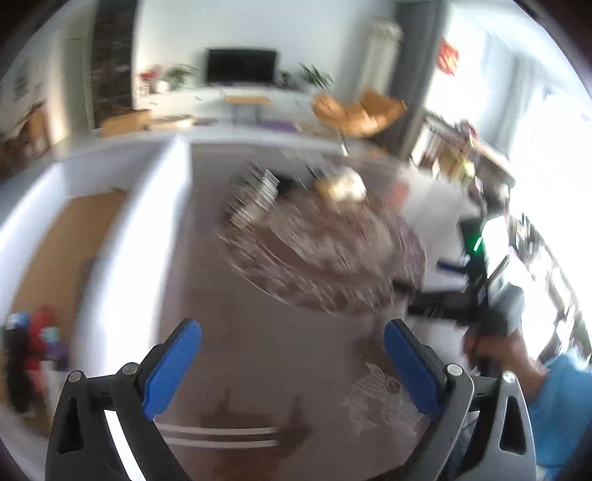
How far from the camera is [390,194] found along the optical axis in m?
0.499

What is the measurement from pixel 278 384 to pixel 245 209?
0.842 feet

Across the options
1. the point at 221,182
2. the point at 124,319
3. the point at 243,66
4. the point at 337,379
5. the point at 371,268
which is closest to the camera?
the point at 124,319

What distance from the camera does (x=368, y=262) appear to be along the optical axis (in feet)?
1.073

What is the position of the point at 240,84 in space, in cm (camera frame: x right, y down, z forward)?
(-60.9, -210.5, 216.3)

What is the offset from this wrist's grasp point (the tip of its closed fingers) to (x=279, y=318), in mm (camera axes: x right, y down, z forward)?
(-12, 34, 117)

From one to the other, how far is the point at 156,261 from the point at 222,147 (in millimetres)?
416

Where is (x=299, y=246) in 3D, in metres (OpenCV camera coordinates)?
(0.013, -0.014, 0.328)

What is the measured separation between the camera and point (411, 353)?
7.9 centimetres

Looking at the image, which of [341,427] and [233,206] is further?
[233,206]

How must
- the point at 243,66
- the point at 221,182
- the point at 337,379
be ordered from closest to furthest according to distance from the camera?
the point at 337,379 < the point at 221,182 < the point at 243,66

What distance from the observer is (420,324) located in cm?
26.5

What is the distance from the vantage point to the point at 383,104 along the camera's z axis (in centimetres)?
185.0

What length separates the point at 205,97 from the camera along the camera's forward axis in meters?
2.096

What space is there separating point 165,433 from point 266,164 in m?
0.518

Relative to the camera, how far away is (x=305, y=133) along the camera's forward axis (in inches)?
85.29

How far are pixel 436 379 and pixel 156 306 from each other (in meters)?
0.266

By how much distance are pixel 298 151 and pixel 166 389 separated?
2.013 feet

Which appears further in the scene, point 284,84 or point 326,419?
point 284,84

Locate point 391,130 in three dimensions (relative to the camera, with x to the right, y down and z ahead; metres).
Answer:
(1.231, -1.528, 2.280)

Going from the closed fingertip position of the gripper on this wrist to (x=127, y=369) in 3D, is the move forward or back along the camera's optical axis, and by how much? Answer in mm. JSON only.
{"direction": "back", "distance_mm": 68}

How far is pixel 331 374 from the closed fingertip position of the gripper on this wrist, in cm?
12.6

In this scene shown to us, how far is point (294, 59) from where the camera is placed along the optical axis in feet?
6.600

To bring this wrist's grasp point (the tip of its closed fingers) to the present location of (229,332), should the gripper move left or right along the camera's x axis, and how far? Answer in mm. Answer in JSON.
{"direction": "left", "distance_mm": 64}

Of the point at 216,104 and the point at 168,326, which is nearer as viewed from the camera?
the point at 168,326

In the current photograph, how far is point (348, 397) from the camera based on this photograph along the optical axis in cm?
19.5

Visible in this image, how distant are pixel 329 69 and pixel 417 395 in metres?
3.207
